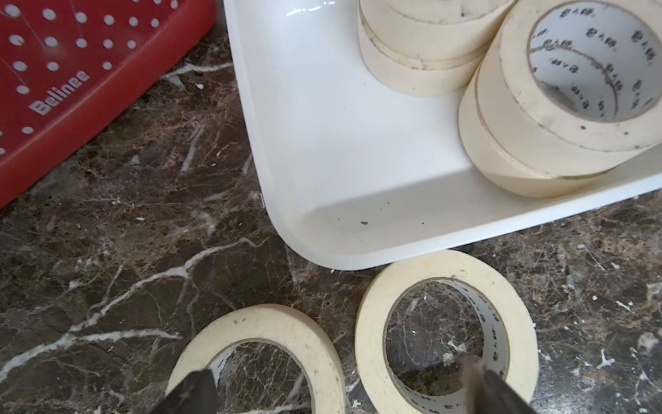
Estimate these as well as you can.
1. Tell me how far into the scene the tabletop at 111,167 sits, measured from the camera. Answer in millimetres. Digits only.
284
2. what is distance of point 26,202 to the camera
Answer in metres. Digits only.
0.283
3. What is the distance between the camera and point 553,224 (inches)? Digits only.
9.7
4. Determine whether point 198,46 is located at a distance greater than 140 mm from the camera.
yes
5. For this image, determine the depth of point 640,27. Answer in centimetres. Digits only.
18.9
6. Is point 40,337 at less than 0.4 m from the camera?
yes
